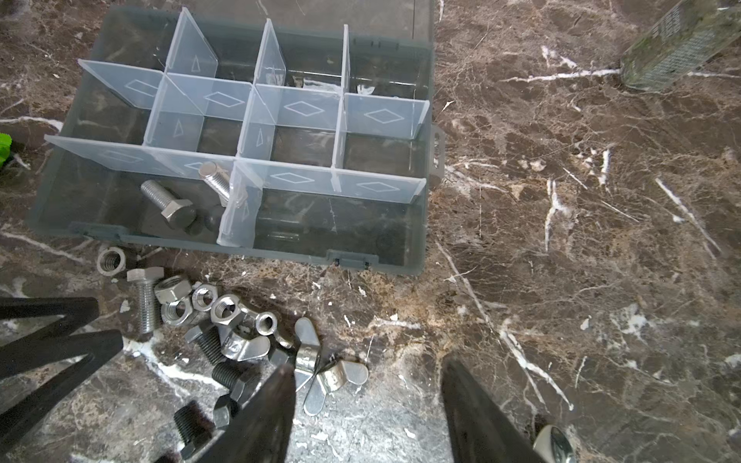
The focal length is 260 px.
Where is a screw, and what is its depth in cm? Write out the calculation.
Location: (178, 211)
Edges: (152, 180), (189, 224)
Span in the image = √((189 − 152)² + (224 − 180)²) = 57 px
Physical span ≈ 5.1 cm
Distance = focal length × physical span ÷ span in the image = 260 × 5.1 ÷ 57 = 23.3 cm
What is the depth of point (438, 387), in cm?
22.2
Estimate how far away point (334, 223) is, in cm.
24.8
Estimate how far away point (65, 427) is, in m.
0.209
